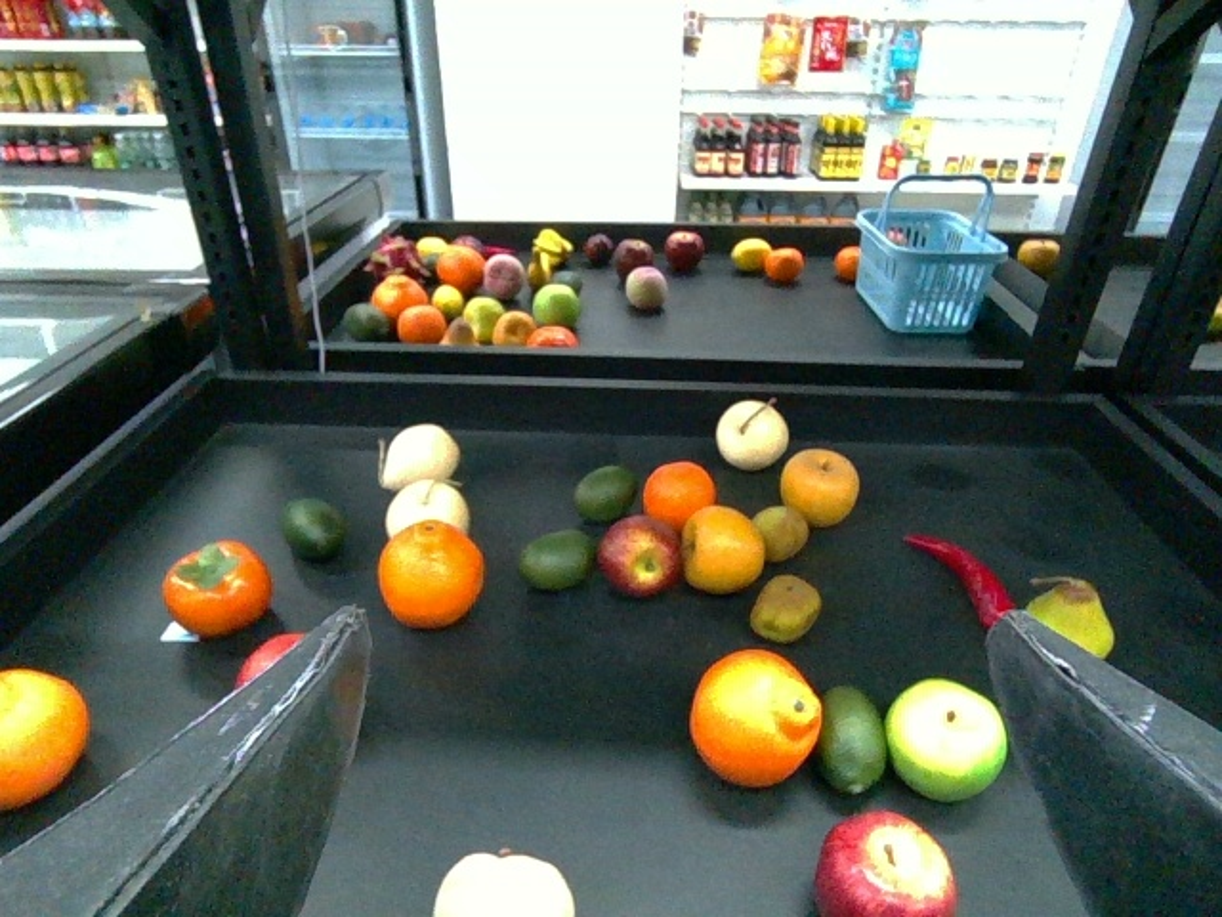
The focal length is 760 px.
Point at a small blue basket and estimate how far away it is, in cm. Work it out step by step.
Position in the image: (927, 262)
Edge pixels: (862, 254), (1007, 254)
Span in pixels = 1007 - 862 = 145 px
Physical span ≈ 27.0 cm
Depth = focal length × physical span / span in pixels = 760 × 27.0 / 145 = 141.5 cm
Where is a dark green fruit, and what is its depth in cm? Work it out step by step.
Position in the image: (558, 562)
Edge pixels: (520, 560), (594, 560)
Span in pixels = 594 - 520 = 74 px
Physical span ≈ 7.3 cm
Depth = focal length × physical span / span in pixels = 760 × 7.3 / 74 = 75.0 cm
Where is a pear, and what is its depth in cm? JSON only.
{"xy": [1072, 606], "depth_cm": 63.1}
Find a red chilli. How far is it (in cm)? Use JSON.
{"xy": [982, 583], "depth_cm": 72.1}
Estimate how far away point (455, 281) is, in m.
1.61
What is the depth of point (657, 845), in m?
0.53
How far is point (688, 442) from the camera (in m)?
1.01
